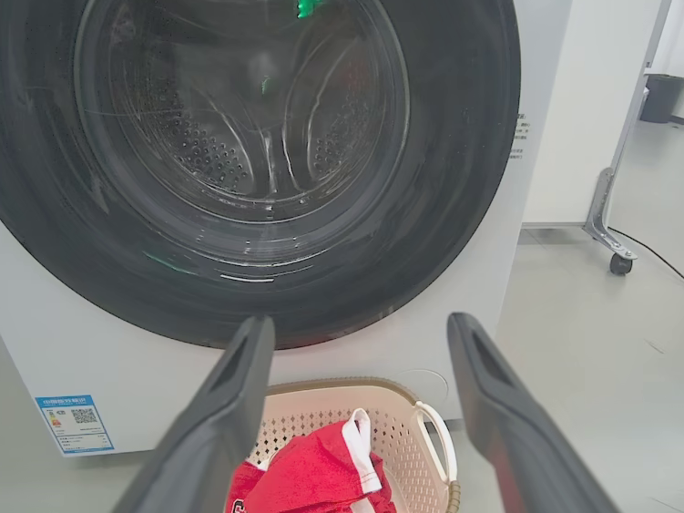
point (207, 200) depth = 47.3 cm.
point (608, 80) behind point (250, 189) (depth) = 60.0 cm.
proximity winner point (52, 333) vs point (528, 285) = Point (52, 333).
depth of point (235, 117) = 47.1 cm.
